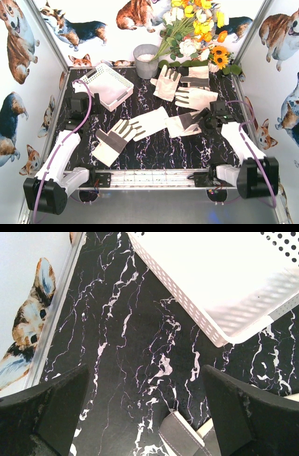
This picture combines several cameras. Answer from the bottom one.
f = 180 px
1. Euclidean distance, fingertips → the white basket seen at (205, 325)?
about 6.8 in
